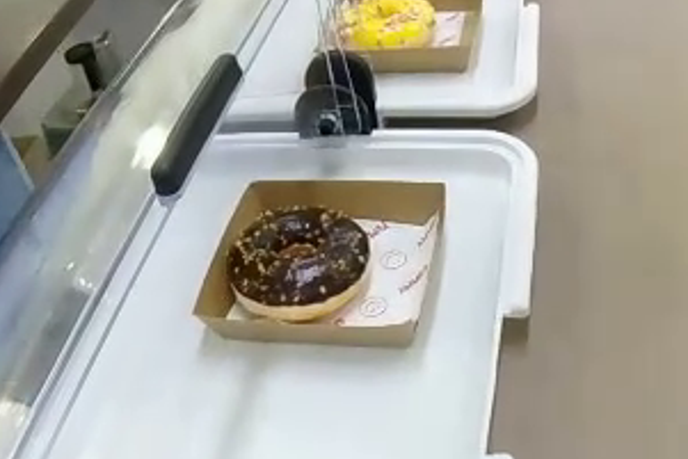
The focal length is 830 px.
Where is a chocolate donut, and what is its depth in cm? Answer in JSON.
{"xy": [300, 259], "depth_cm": 51.2}
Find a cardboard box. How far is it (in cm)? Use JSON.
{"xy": [408, 202], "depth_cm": 56.2}
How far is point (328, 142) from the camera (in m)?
0.617
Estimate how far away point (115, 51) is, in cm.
170.0
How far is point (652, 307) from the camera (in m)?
0.497
